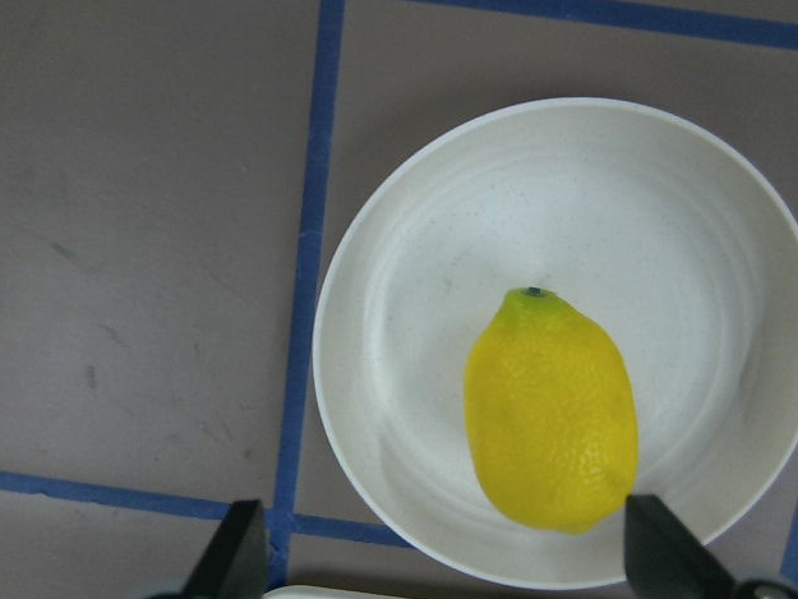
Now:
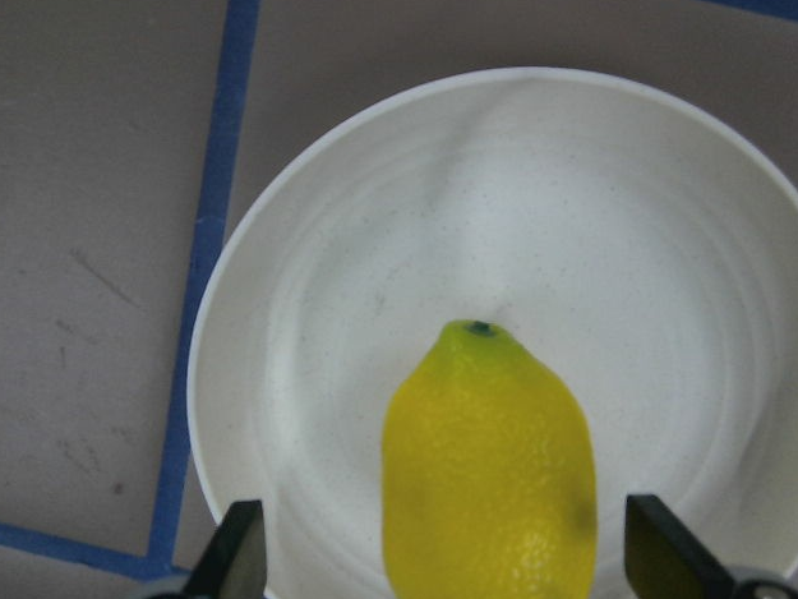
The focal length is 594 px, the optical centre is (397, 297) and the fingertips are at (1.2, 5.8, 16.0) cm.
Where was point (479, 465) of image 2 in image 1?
[548, 385]
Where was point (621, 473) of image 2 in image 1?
[648, 401]
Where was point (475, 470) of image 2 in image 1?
[546, 389]
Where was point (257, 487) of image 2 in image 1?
[364, 438]
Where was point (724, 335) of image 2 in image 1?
[716, 284]
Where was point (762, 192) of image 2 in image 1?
[732, 173]
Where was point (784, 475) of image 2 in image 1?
[774, 388]
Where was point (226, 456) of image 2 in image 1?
[342, 414]
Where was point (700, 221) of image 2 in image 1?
[688, 199]
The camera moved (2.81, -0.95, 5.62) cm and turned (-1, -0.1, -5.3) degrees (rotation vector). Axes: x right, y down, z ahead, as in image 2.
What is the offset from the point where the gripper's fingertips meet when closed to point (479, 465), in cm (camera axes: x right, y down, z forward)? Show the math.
In image 1: (548, 385)
Lens distortion: small
Corrected for the turn = (548, 385) rotated by (1, 0.1, 5.3) degrees = (540, 388)
Disparity in y = 388 − 465 = -77 px
Pixels from centre = 388 − 297 = 91 px
Depth = (focal length × move down − pixels from centre × move ahead) ÷ disparity = (594 × (-0.95) − 91 × 5.62) ÷ (-77) = (-564.3 − 511.42) ÷ (-77) = -1075.72 ÷ (-77) = 14.0 cm
Right of the camera = (x − centre x) × depth ÷ focal length = (479 − 397) × 14.0 ÷ 594 = 1.9 cm
Down from the camera = (y − centre y) × depth ÷ focal length = (465 − 297) × 14.0 ÷ 594 = 4.0 cm
Offset = (right, down, depth) − fingertips = (1.9, 4.0, 14.0) − (1.2, 5.8, 16.0) = (0.7, -1.8, -2.0) cm
If I closed now, would that point be between the fingertips? no
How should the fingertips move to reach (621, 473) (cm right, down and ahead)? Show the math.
In image 1: (648, 401)
Lens distortion: small
Corrected for the turn = (648, 401) rotated by (1, 0.1, 5.3) degrees = (638, 413)
Disparity in y = 413 − 473 = -60 px
Pixels from centre = 413 − 297 = 116 px
Depth = (focal length × move down − pixels from centre × move ahead) ÷ disparity = (594 × (-0.95) − 116 × 5.62) ÷ (-60) = (-564.3 − 651.92) ÷ (-60) = -1216.22 ÷ (-60) = 20.3 cm
Right of the camera = (x − centre x) × depth ÷ focal length = (621 − 397) × 20.3 ÷ 594 = 7.7 cm
Down from the camera = (y − centre y) × depth ÷ focal length = (473 − 297) × 20.3 ÷ 594 = 6.0 cm
Offset = (right, down, depth) − fingertips = (7.7, 6.0, 20.3) − (1.2, 5.8, 16.0) = (6.5, 0.2, 4.3) cm
If I closed now, would that point be between the fingertips? no
